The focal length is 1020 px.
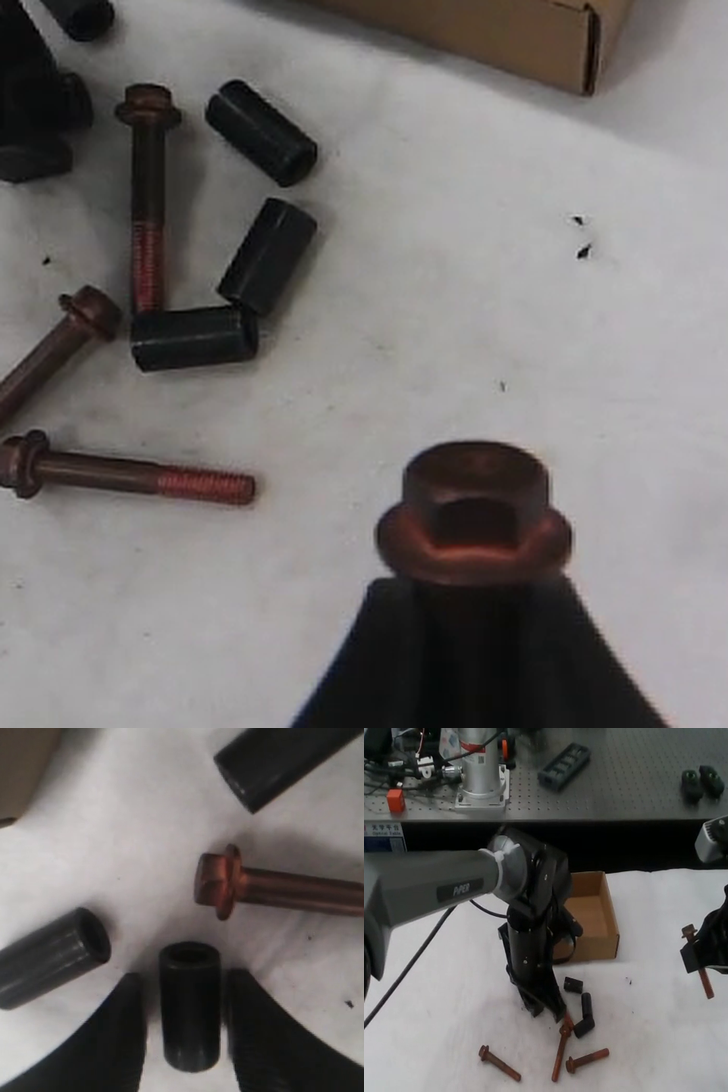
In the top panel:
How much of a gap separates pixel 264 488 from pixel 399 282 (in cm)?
7.4

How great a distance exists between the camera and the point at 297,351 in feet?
1.025

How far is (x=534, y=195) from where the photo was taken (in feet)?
1.019

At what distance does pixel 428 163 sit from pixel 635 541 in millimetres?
130

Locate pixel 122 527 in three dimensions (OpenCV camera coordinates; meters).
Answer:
(-0.070, 0.048, 0.311)

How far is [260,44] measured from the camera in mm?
328

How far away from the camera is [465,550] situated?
96 mm

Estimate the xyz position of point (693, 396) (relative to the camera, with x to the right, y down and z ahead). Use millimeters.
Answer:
(98, 10, 296)

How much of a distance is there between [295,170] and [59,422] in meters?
0.104

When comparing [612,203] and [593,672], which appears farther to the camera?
[612,203]

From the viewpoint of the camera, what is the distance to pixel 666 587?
28.8cm

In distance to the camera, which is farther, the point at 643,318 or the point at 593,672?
the point at 643,318

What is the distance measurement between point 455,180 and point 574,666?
0.239 m

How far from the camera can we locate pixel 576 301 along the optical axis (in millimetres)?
305

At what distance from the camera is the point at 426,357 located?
307 mm

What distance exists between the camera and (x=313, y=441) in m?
0.307

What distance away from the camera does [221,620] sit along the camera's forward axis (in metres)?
0.303

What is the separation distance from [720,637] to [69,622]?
0.186m

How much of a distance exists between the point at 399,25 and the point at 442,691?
258 mm

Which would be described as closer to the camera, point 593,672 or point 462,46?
point 593,672

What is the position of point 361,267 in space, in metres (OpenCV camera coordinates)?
(-0.001, -0.030, 0.314)
